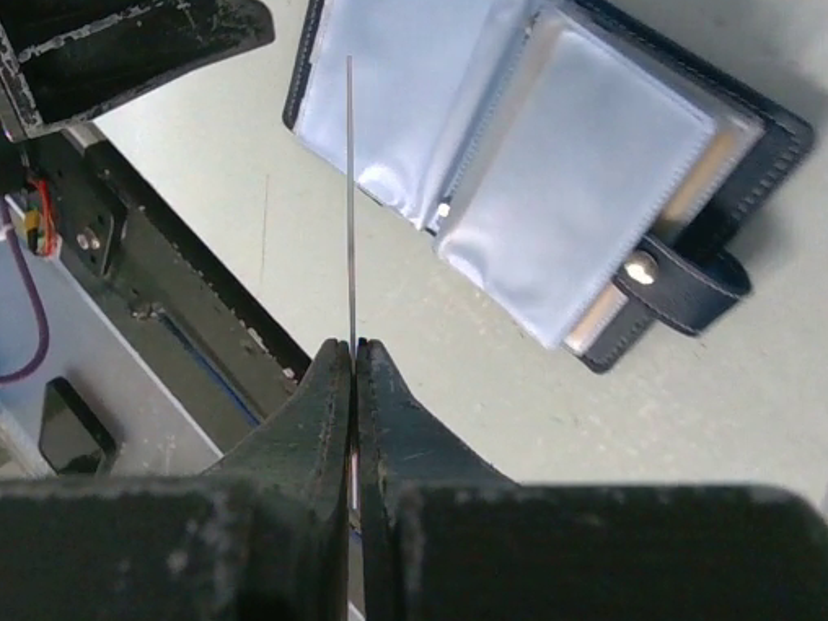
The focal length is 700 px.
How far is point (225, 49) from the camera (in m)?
0.22
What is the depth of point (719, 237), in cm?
19.2
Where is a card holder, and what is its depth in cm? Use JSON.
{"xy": [574, 152], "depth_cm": 19.7}
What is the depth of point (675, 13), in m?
0.18
